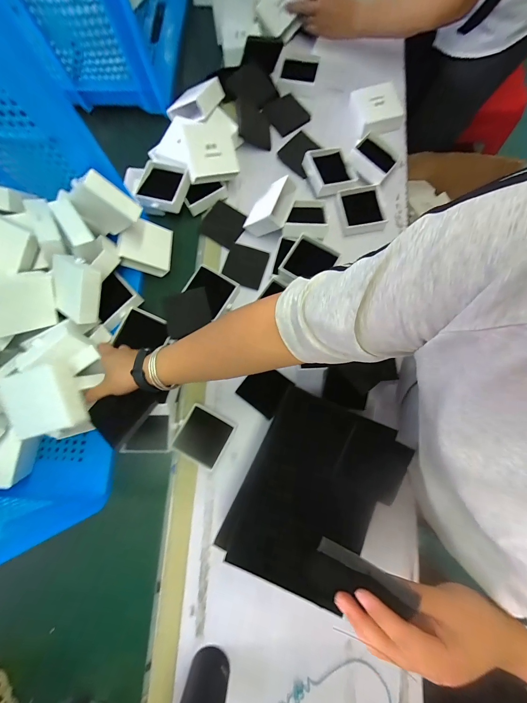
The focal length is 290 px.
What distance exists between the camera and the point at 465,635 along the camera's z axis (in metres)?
0.23

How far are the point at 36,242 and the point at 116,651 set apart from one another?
2.386ft

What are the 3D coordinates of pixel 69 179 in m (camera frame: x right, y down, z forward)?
(-0.321, -0.284, 0.483)

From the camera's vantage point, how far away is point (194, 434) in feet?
1.71

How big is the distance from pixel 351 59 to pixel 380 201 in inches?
15.76

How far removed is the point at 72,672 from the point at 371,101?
1.26 metres

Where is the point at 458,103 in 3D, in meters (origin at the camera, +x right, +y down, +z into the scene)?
(0.580, -0.737, 0.867)

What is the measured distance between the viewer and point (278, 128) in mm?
685

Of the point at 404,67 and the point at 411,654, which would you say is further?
the point at 404,67

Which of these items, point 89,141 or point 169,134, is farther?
point 169,134

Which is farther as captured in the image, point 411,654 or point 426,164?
point 426,164

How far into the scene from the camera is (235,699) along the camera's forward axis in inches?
18.55

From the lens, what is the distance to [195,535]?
51.7 cm

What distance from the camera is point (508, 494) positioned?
22.2 cm

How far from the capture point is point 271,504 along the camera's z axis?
1.367 feet

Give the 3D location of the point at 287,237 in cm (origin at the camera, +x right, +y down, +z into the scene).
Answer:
(4.8, -23.2, 59.2)

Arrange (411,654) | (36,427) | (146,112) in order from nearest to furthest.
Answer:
(411,654) < (36,427) < (146,112)

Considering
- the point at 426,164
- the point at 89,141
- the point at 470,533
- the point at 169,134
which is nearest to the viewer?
the point at 470,533

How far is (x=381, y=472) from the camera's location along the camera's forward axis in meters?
0.40

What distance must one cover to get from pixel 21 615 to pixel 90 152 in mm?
756

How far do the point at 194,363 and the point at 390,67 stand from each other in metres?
0.89

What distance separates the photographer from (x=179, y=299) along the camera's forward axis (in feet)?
1.83

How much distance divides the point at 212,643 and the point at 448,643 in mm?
429
